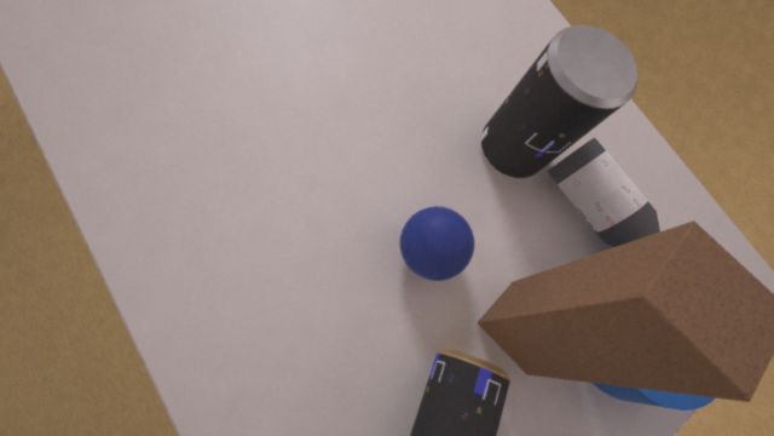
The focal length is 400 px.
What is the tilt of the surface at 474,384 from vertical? 79°
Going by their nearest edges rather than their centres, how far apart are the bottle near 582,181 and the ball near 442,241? 10 centimetres
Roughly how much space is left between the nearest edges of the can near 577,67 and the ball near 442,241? 7 centimetres
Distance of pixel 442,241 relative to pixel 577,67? 14 centimetres
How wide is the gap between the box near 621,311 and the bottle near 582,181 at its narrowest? 8 centimetres
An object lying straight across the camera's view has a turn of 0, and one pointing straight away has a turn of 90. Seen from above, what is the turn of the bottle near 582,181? 55°
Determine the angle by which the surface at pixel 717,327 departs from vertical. 90°
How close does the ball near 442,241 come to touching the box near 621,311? 4 centimetres
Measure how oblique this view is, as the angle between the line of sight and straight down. 21°
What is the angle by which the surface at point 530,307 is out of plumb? 0°
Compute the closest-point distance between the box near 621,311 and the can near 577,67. 9 centimetres
